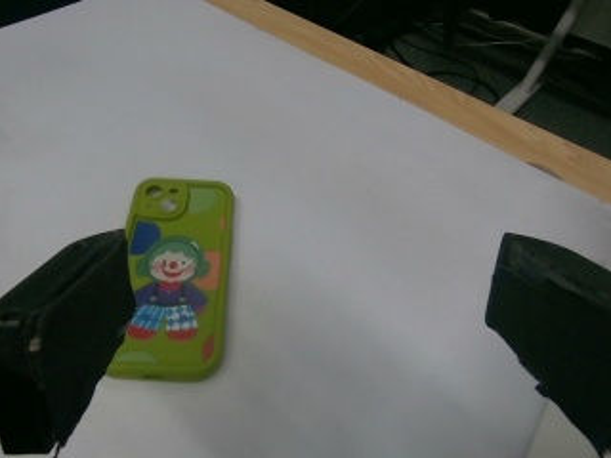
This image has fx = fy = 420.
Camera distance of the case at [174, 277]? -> 26.4 centimeters
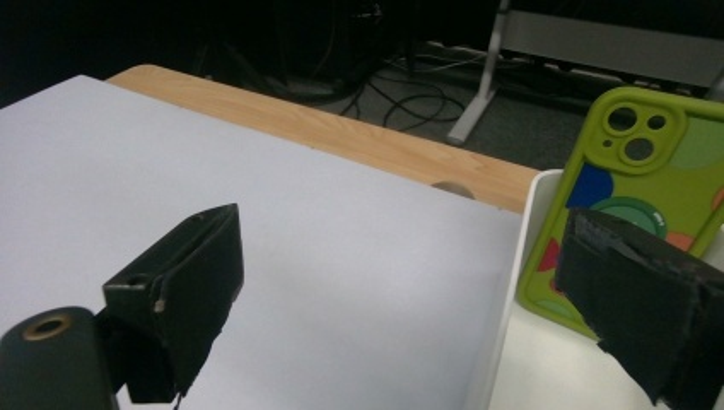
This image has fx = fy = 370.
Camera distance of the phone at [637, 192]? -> 19.9 centimeters
